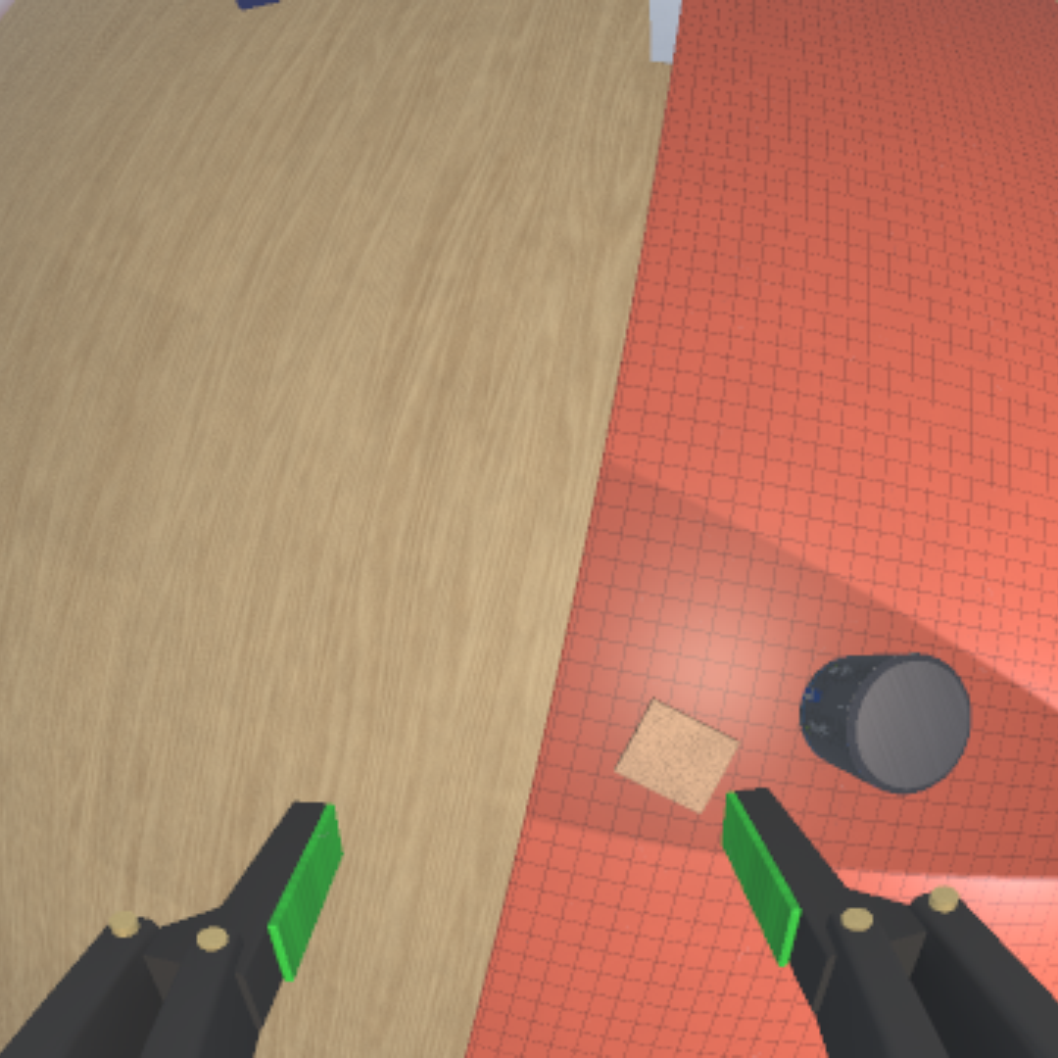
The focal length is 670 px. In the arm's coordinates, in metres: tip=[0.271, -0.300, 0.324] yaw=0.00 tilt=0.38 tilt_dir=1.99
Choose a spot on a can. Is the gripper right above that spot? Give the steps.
Can: pixel (889, 718)
Where the gripper would land: (604, 709)
Error right in the image ≈ 0.150 m
Error up in the image ≈ -0.008 m
Image right, in the arm's axes = (cos(yaw), sin(yaw)) = (cos(0.00), sin(0.00)) = (1.000, 0.000)
Image up, in the arm's axes = (-sin(yaw), cos(yaw)) = (0.000, 1.000)
Move = error right * image right + error up * image up = 0.150 * (1.000, 0.000) + (-0.008) * (0.000, 1.000) = (0.150, -0.008) m
Goal = tip + move = (0.271, -0.300) + (0.150, -0.008) = (0.421, -0.308) m
Length of the move = sqrt(0.150^2 + (-0.008)^2) = 0.150 m
Lined up (within 0.02 m)? 0.150 >= 0.02, so no
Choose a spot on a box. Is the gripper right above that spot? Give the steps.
Box: pixel (677, 756)
Where the gripper would land: (604, 709)
Error right in the image ≈ 0.046 m
Error up in the image ≈ -0.030 m
Image right, in the arm's axes = (cos(yaw), sin(yaw)) = (cos(0.00), sin(0.00)) = (1.000, 0.000)
Image up, in the arm's axes = (-sin(yaw), cos(yaw)) = (0.000, 1.000)
Move = error right * image right + error up * image up = 0.046 * (1.000, 0.000) + (-0.030) * (0.000, 1.000) = (0.046, -0.030) m
Goal = tip + move = (0.271, -0.300) + (0.046, -0.030) = (0.317, -0.330) m
Length of the move = sqrt(0.046^2 + (-0.030)^2) = 0.055 m
Lined up (within 0.02 m)? 0.055 >= 0.02, so no
